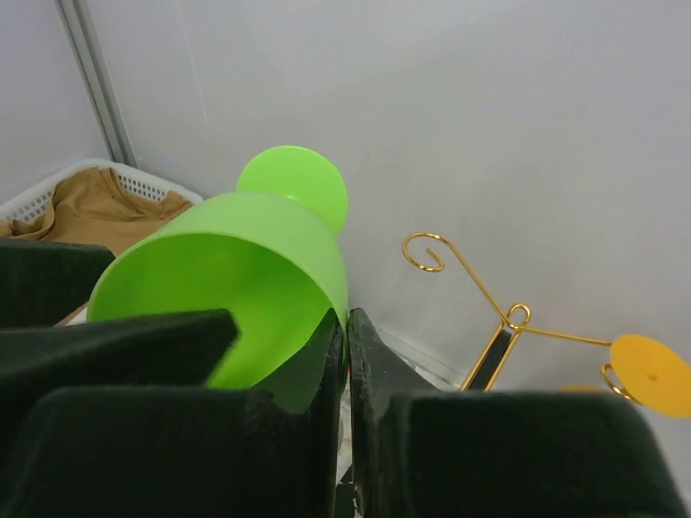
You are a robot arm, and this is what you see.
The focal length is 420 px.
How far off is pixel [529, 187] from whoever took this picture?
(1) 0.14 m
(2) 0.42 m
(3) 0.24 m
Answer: (2) 0.42 m
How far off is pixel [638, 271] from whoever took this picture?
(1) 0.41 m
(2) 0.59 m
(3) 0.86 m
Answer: (1) 0.41 m
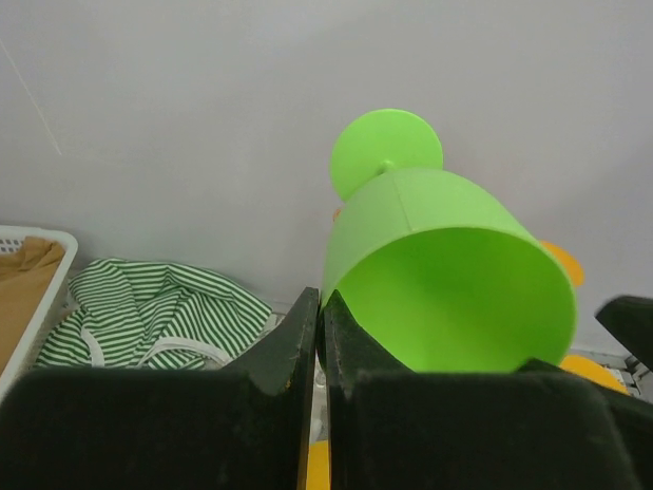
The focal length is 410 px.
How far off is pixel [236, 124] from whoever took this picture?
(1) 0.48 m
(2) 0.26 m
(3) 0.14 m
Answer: (1) 0.48 m
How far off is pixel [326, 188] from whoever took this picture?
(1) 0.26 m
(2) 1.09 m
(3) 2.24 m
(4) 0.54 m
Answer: (4) 0.54 m
